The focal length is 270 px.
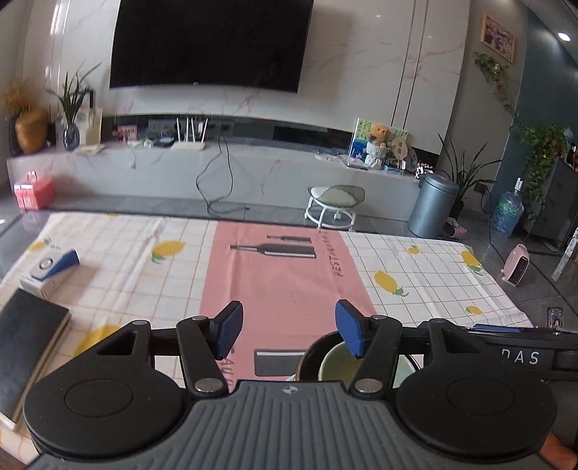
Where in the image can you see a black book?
(26,344)

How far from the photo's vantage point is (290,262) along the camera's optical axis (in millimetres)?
522

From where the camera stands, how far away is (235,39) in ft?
3.986

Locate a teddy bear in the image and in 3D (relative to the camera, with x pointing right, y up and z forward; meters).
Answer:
[378, 138], at (0.570, 0.621, 1.608)

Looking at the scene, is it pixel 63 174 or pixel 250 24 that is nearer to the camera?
pixel 250 24

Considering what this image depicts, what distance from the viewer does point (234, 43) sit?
122.9 cm

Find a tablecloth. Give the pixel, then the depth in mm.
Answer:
(416, 275), 547 mm

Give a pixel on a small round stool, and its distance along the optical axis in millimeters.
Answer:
(336,205), 1377 millimeters

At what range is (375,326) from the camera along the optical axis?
0.100 metres

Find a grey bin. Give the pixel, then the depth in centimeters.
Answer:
[432,204], 147.6 centimeters

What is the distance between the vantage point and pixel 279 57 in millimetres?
1297

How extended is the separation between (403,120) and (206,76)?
4.245 feet

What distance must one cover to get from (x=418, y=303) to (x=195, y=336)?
0.483m

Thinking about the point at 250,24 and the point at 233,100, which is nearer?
the point at 250,24

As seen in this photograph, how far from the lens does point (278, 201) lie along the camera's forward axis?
5.269 feet

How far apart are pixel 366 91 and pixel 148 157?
4.555 ft

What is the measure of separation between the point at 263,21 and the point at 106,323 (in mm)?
1572

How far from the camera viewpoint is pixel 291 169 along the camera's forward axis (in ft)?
4.970

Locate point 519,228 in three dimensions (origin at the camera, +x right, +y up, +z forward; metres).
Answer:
(2.300, 0.077, 1.985)

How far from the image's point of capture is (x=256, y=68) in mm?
1321

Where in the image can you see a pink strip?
(285, 286)

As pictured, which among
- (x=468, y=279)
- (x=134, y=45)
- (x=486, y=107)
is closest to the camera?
(x=468, y=279)

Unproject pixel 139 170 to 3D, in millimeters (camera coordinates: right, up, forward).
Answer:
(-885, 383, 1409)
